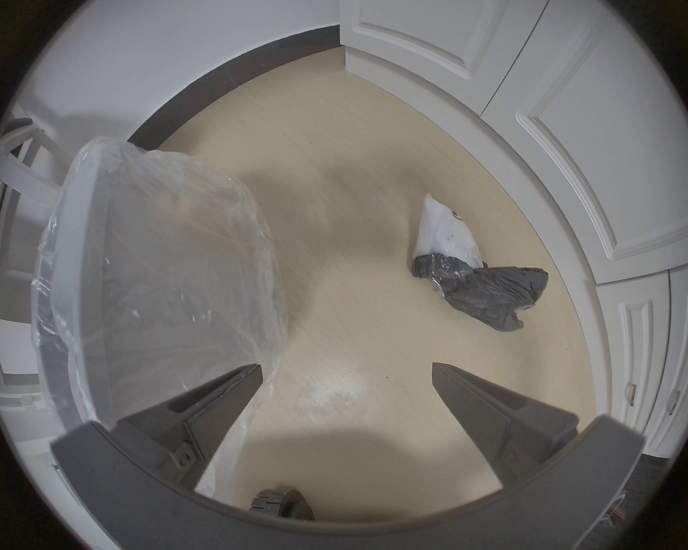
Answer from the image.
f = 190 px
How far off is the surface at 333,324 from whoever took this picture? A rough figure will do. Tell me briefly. It's 10 inches away.
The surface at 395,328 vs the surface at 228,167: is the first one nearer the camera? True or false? True.
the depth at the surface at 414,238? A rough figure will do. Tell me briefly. The depth is 11 inches.
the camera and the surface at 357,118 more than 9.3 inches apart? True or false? True.
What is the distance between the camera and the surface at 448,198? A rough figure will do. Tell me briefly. The surface at 448,198 sits about 11 inches away.
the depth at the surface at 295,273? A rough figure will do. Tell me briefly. I'd say 11 inches.
